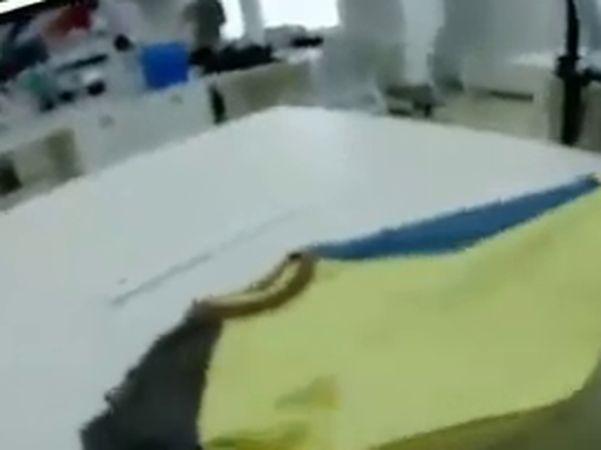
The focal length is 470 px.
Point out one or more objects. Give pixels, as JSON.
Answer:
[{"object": "garment", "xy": [413, 340]}]

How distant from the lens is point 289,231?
57.0 centimetres

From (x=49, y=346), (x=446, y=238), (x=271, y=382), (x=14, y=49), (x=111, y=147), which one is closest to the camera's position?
(x=271, y=382)

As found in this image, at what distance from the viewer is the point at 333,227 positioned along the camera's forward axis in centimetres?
56.4

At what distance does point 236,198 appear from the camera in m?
0.699

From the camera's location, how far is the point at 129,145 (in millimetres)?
2311

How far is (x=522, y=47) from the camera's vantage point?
3.996 meters

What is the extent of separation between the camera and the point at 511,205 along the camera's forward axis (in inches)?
21.80

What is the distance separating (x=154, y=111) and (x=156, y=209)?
71.64 inches

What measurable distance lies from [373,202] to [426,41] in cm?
389.9

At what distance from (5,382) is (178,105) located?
2.234 meters

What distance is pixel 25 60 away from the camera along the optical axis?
15.916 ft

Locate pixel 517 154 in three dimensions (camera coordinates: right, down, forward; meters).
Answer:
(0.365, -0.128, 0.737)

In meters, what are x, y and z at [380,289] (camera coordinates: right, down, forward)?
(0.073, 0.058, 0.423)

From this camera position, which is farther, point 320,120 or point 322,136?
point 320,120

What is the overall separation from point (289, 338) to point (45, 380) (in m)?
0.231

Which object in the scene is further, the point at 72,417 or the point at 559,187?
the point at 559,187

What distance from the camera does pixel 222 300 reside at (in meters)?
0.431
